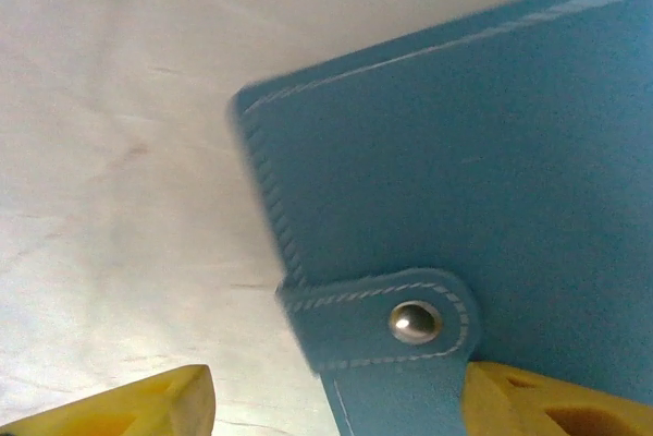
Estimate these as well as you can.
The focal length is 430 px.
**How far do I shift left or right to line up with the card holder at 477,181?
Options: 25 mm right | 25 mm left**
25 mm right

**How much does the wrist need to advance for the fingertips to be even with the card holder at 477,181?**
6 mm

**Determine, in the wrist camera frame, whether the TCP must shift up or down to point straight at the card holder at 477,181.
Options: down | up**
up

